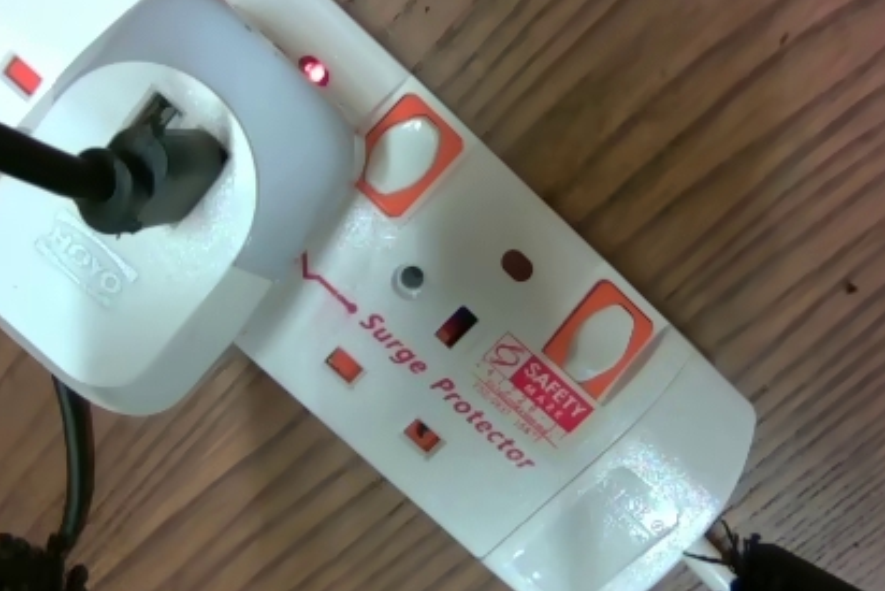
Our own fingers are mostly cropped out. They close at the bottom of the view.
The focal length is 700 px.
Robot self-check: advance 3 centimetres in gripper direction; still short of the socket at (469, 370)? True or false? true
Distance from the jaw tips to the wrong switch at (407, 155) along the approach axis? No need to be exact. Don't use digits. six centimetres
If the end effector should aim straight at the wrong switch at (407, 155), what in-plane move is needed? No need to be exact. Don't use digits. right zero centimetres / up four centimetres
